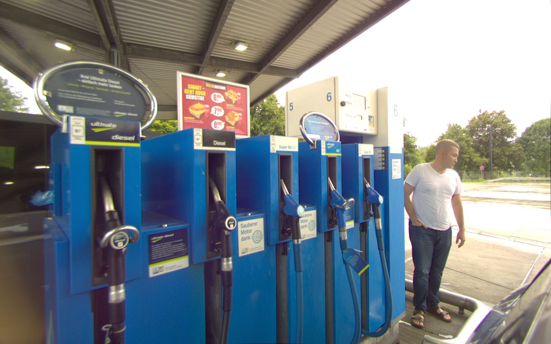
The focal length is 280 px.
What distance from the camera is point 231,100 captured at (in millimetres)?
1500

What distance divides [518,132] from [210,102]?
62.2 meters

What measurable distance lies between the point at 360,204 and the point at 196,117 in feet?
38.0

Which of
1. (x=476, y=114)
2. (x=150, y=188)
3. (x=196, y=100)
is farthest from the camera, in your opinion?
(x=476, y=114)

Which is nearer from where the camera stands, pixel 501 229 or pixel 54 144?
pixel 54 144

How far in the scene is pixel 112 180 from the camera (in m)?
1.44

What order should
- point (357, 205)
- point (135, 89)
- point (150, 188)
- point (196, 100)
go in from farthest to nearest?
point (357, 205) → point (150, 188) → point (196, 100) → point (135, 89)

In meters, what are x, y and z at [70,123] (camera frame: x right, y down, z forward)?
(-1.45, -0.32, 2.06)

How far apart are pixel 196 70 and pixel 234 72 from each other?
0.26 m

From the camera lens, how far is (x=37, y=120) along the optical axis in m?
1.90

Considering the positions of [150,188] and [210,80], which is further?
[150,188]

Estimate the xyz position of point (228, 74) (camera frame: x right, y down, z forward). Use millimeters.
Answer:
(-209, -436, 1371)

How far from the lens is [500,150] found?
1873 inches

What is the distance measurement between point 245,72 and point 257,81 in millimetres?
172

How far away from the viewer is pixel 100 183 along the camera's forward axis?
1.41 meters

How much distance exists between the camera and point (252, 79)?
1.46 meters

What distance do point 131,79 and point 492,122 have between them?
208ft

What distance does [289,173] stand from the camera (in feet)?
6.58

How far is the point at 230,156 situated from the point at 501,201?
1712 centimetres

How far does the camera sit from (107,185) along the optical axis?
1489 mm

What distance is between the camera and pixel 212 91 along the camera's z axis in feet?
4.35

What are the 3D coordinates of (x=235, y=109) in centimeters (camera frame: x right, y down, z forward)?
(-20, -31, 155)

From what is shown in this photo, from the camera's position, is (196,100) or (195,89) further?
(195,89)
